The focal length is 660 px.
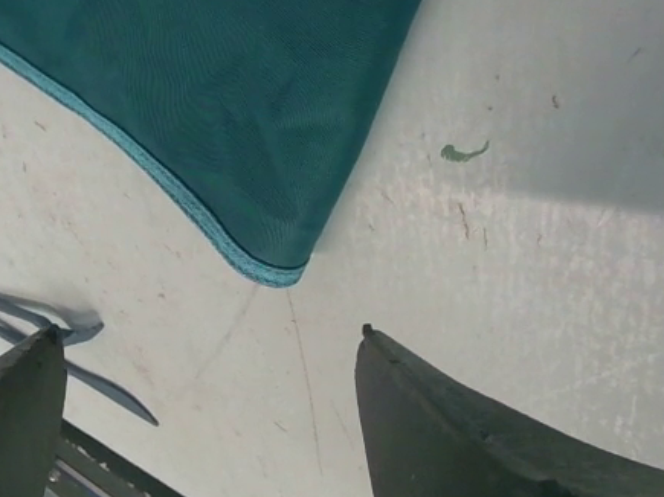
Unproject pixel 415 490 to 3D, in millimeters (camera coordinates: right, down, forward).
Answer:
(13, 39, 108)

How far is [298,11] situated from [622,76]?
0.07 m

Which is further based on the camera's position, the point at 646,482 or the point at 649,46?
the point at 649,46

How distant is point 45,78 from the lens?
23.9cm

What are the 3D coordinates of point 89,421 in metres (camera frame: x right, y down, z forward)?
(-0.167, 0.120, 0.430)

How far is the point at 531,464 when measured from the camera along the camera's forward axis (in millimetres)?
80

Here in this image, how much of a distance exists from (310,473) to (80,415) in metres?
0.22

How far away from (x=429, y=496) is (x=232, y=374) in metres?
0.19

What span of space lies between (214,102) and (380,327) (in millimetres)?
86

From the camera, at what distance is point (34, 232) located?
32.6 centimetres

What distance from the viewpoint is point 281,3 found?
16.6 cm

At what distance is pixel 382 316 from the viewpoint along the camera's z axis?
20.9cm

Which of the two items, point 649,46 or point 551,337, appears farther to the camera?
point 551,337

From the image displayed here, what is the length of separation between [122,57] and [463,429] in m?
0.17

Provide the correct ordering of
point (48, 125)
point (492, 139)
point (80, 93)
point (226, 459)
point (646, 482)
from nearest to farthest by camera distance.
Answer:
point (646, 482) → point (492, 139) → point (80, 93) → point (48, 125) → point (226, 459)

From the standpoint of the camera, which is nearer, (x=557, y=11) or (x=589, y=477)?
(x=589, y=477)

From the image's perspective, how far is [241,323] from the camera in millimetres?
257

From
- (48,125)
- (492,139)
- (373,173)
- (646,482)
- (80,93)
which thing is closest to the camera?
(646,482)

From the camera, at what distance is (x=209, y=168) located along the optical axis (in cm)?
21.0

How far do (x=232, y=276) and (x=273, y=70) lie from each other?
3.56 inches

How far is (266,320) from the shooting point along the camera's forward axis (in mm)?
245

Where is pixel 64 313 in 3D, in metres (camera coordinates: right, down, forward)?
(-0.153, 0.037, 0.356)

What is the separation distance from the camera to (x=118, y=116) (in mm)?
226
